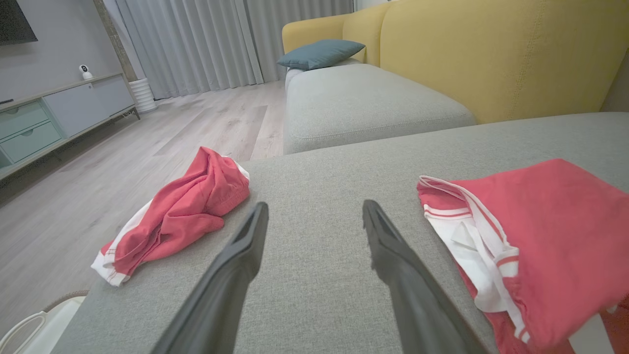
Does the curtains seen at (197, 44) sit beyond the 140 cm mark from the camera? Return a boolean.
true
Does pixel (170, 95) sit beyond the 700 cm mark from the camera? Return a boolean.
false
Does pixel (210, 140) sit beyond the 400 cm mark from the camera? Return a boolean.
false
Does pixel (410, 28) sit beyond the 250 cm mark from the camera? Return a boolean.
false
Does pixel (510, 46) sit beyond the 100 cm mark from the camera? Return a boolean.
false
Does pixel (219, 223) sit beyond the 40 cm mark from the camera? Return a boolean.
false
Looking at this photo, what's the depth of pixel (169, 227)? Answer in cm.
27.9
